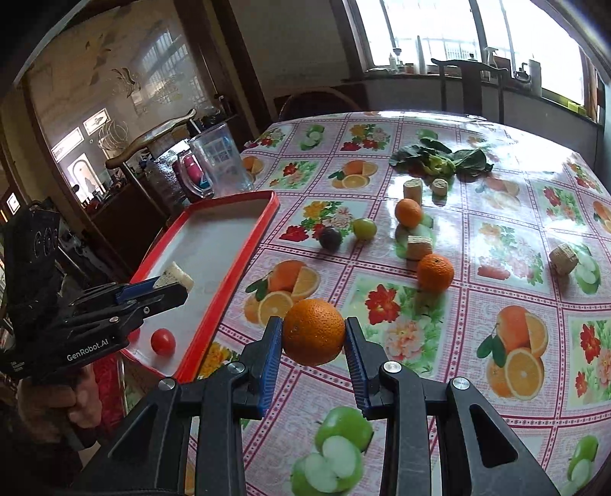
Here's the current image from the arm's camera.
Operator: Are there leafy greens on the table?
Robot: Yes, there are.
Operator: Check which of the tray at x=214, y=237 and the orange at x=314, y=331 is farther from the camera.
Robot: the tray
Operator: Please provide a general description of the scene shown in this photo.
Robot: A table covered with a fruit-and-flower patterned cloth stands in a room with bright windows. Oranges, leafy greens, pale blocks and other small items are spread over it, beside a red-rimmed white tray and a clear pitcher. Black gripper fingers reach in from the bottom, and a second gripper is visible at the left.
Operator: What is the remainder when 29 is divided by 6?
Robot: The remainder is 5.
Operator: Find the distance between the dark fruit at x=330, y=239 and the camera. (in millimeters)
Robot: 263 mm
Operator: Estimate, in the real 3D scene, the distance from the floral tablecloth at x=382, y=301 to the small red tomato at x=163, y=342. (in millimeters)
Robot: 232 mm
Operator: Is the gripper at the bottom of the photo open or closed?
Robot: Its fingers are open, with a gap between the tips.
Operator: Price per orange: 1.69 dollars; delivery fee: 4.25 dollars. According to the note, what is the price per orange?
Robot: 1.69 dollars
